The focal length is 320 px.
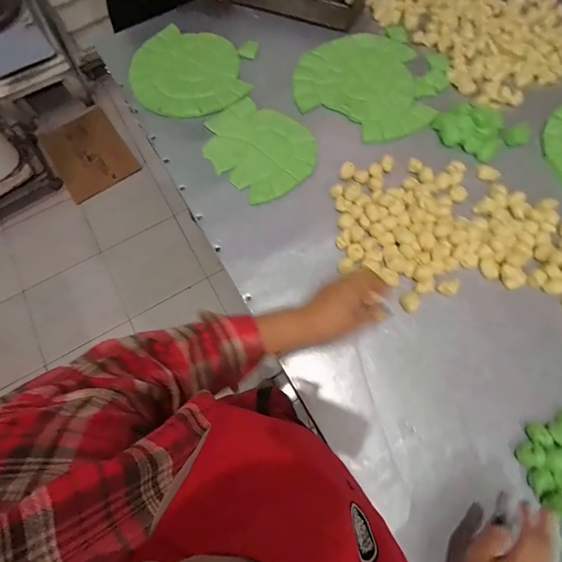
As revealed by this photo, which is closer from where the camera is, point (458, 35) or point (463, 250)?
point (463, 250)

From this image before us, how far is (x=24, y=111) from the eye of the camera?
1.86 metres

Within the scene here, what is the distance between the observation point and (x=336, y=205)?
2.036ft

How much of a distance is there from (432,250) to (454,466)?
34.0cm

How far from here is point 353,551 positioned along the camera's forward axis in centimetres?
20.6

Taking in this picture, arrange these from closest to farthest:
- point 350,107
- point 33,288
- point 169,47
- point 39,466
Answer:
point 39,466
point 350,107
point 169,47
point 33,288

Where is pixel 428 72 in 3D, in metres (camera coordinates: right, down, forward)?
(0.334, -0.474, 0.719)

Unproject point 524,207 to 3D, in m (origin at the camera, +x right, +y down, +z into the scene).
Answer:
(0.454, -0.136, 0.590)

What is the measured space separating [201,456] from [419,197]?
557 millimetres

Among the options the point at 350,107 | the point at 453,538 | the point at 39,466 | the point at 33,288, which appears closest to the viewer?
the point at 39,466

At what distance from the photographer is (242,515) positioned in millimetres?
190

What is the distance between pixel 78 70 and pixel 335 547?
2.74m

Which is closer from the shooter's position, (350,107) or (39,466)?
(39,466)

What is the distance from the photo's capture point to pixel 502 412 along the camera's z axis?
49.1 centimetres

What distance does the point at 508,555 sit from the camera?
0.37 m

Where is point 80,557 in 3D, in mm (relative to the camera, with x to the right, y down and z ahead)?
(-92, 128, 146)

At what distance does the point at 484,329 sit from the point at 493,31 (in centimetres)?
72.0

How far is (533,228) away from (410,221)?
223 mm

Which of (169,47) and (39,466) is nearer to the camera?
(39,466)

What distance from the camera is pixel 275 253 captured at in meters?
0.61

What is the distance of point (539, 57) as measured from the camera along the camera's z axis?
71.7 centimetres

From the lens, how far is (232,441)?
9.45 inches

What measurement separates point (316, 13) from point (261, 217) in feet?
2.01
